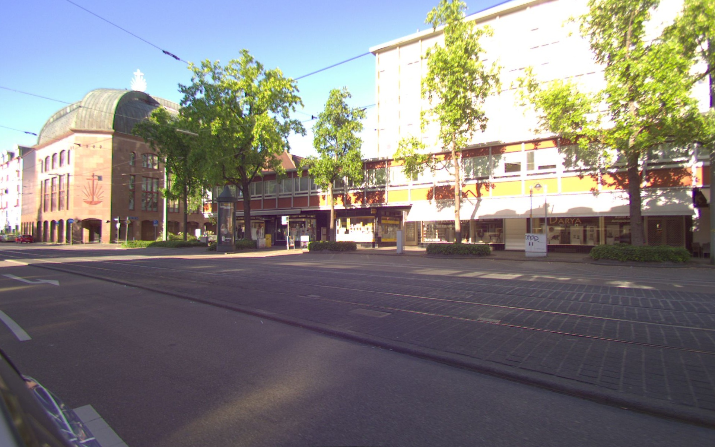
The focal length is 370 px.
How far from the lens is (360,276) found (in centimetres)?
1174

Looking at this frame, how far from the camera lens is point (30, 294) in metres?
8.74

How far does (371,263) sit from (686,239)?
19.7 meters

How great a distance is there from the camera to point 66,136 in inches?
2224

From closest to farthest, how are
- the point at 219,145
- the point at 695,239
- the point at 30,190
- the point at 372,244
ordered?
1. the point at 695,239
2. the point at 219,145
3. the point at 372,244
4. the point at 30,190

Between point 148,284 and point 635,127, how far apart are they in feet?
67.8

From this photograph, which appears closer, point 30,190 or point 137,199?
point 137,199

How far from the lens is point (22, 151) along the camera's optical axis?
72.4 m

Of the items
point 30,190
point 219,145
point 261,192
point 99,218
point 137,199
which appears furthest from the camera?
point 30,190

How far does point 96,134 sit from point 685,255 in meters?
66.5

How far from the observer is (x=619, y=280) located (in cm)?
1234

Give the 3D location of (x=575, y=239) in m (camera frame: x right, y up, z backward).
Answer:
(15.77, -1.20, -26.18)

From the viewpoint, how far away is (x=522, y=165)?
31.8m

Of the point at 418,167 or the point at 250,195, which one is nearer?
the point at 418,167

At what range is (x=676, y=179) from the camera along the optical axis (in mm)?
21366

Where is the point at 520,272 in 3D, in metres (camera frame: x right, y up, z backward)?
(6.90, -1.98, -15.18)

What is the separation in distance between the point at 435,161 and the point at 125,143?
51.6 m

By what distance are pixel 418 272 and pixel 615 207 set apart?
16067 millimetres

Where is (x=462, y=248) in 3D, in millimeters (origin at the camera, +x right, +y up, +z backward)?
(6929, -1598, -23212)

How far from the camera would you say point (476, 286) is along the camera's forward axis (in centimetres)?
951

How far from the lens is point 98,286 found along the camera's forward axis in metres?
10.1

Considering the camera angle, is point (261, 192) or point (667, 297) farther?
point (261, 192)

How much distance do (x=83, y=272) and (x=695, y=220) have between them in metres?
31.4
